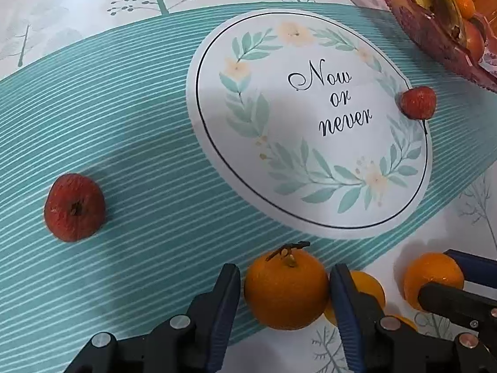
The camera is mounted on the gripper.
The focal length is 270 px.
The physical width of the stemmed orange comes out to 3.7cm.
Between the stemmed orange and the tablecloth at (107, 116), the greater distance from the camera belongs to the tablecloth.
